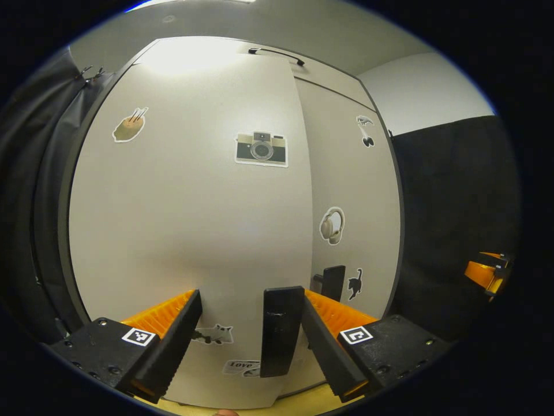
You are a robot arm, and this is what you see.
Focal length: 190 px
| range to the point at (189, 127) (centimetres) | 14 |
| the point at (329, 125) distance from viewpoint (centimetres) | 25 |
| camera-nearest of the point at (168, 255) and the point at (329, 226) | point at (168, 255) |
